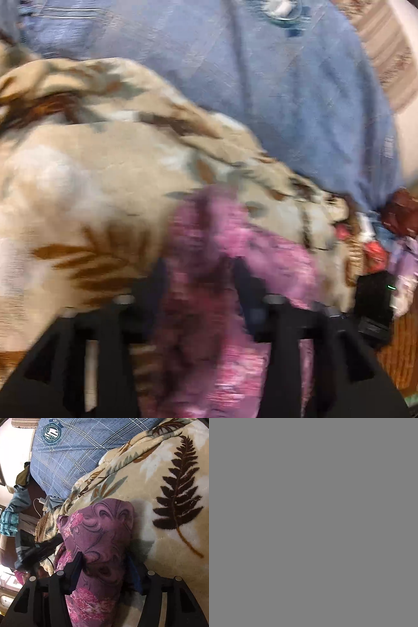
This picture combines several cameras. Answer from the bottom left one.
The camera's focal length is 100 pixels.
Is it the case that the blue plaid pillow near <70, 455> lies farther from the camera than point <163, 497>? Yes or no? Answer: Yes.
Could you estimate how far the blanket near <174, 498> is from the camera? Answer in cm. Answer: Roughly 9.1 cm.
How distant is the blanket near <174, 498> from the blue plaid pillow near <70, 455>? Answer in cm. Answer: Roughly 40.5 cm.
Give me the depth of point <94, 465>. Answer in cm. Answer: Roughly 32.8 cm.
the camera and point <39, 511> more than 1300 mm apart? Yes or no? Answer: No.
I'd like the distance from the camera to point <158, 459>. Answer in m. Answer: Roughly 0.128 m.
